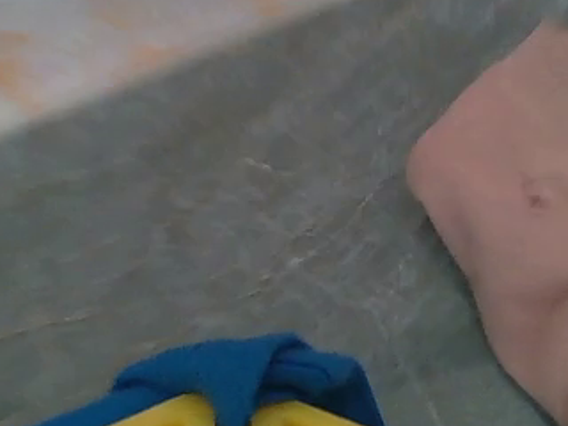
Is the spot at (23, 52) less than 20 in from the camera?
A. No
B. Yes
B
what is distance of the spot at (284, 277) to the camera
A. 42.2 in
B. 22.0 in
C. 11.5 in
C
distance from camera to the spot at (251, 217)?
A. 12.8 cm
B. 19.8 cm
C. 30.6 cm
C
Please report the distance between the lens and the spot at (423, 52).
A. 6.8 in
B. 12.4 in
B
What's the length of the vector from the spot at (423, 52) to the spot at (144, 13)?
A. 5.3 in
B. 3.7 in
A
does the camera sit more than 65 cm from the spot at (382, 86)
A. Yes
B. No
B
